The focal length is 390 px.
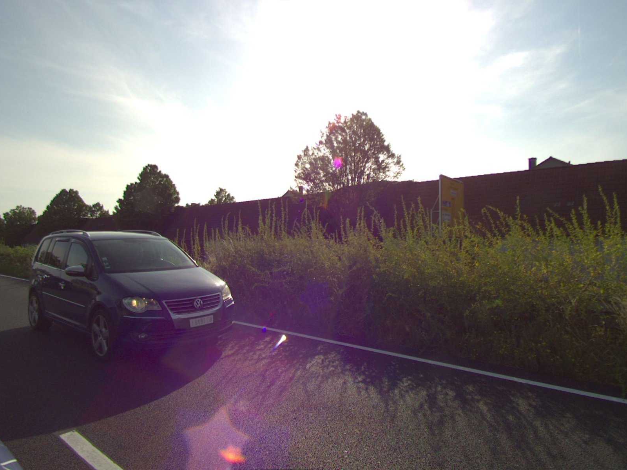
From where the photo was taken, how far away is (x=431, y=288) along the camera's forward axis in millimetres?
6081

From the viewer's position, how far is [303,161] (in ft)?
96.5

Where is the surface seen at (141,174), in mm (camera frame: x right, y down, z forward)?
(-21640, -7341, 47652)

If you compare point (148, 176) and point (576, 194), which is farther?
point (148, 176)

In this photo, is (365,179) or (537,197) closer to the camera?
(537,197)

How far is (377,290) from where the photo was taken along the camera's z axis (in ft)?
20.3

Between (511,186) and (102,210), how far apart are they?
69566 millimetres

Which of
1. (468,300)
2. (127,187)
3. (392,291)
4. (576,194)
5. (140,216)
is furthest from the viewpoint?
(127,187)

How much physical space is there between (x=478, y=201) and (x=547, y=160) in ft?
52.6

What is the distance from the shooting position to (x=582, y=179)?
22.8m

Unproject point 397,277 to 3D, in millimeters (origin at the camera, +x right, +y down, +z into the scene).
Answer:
(1319, 651, 6309)

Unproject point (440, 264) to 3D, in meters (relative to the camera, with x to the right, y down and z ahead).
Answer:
(1.95, 0.44, 6.18)

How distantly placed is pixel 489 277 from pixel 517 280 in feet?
1.39

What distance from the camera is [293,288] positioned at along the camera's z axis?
25.5ft

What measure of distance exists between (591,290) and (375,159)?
2801 centimetres

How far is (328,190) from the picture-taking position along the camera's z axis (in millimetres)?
26546

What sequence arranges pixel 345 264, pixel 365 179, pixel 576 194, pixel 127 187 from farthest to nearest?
1. pixel 127 187
2. pixel 365 179
3. pixel 576 194
4. pixel 345 264

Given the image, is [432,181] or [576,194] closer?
[576,194]

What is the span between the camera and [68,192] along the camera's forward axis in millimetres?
67757

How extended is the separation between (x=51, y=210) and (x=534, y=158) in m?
71.1

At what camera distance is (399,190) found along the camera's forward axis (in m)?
29.9

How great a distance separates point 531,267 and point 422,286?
1.50 m

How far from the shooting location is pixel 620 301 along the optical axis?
15.9 ft
